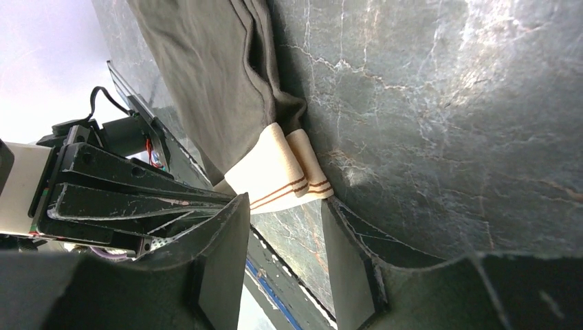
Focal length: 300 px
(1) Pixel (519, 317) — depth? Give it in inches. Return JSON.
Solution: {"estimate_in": 1.2}
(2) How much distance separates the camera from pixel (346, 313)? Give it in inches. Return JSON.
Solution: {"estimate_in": 3.4}
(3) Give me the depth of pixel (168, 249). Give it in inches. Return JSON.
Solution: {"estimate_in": 3.1}
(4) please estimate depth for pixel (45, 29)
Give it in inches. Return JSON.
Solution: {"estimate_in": 23.2}
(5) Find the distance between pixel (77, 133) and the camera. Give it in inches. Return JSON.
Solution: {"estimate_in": 8.4}
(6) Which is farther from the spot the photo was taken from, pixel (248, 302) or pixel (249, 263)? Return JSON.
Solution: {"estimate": "pixel (248, 302)"}
